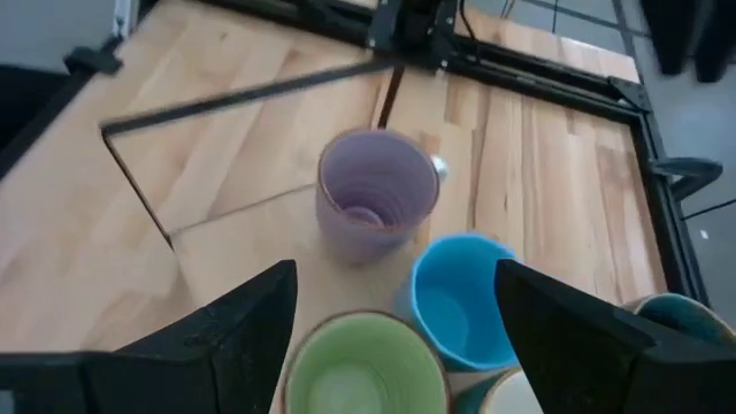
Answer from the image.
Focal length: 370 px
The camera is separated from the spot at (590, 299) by 3.1 in.
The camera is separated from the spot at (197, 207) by 15.1 in.
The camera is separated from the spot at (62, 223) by 13.8 in.
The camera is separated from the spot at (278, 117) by 18.1 in.
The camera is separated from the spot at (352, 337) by 9.2 in.
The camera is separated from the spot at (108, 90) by 17.1 in.
